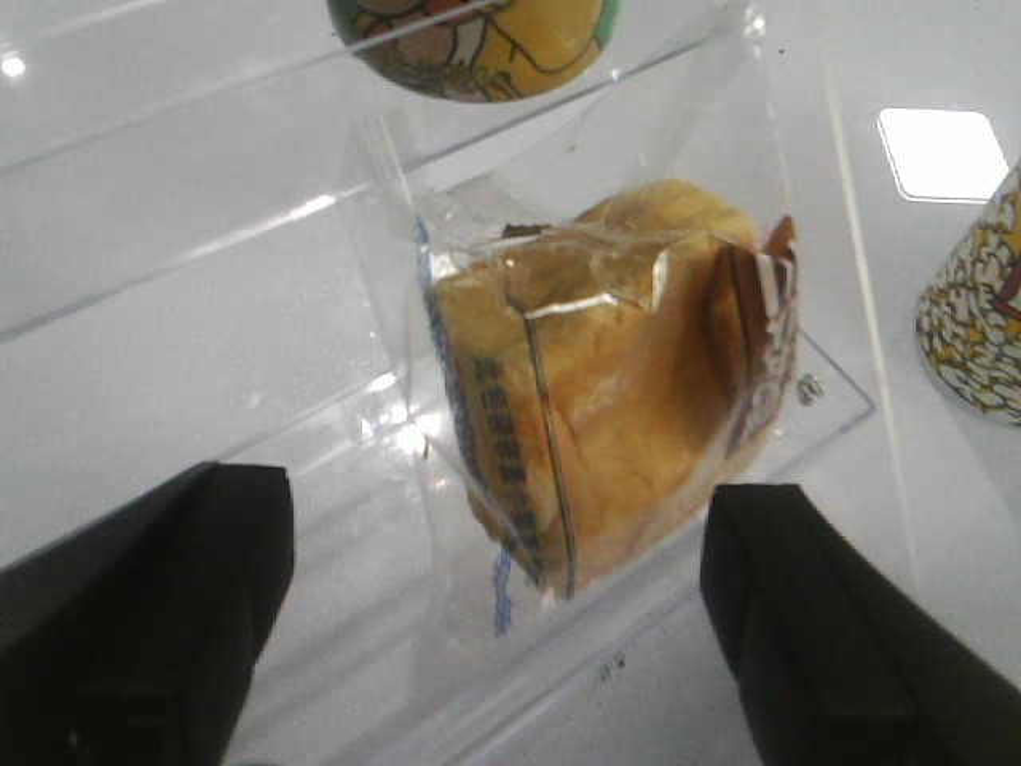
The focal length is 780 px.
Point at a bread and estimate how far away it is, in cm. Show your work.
Position in the image: (618, 343)
Endpoints: (464, 455), (791, 304)
Size in the image = sqrt((791 - 464)^2 + (455 - 304)^2) = 360 px
True size ≈ 7.6 cm
Depth = focal length * true size / size in the image = 780 * 7.6 / 360 = 16.5 cm
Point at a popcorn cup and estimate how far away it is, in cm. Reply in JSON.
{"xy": [969, 310], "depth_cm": 33.5}
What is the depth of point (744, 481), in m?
0.34
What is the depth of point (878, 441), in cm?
34.9
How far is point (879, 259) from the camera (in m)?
0.41
